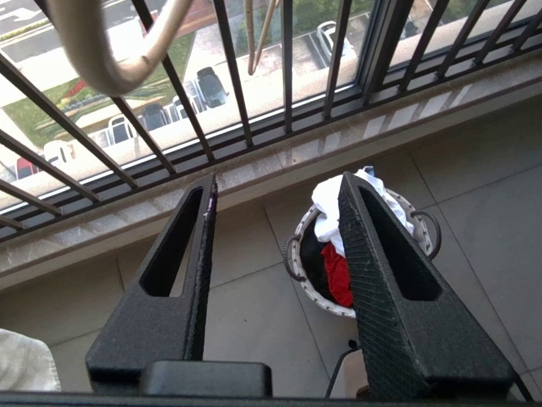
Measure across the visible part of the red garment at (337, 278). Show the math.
Actual size ≈ 18.7 cm
Endpoints: (330, 243), (344, 306)
Apparent size = √((344 - 330)² + (306 - 243)²) = 65 px
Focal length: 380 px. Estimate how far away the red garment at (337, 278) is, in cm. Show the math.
Distance = focal length · actual size / apparent size = 380 · 18.7 / 65 = 109.3 cm
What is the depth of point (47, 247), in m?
1.295
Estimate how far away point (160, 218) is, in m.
1.311
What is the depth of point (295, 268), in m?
1.097
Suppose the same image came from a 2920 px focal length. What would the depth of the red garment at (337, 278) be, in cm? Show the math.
Distance = focal length · actual size / apparent size = 2920 · 18.7 / 65 = 840.1 cm
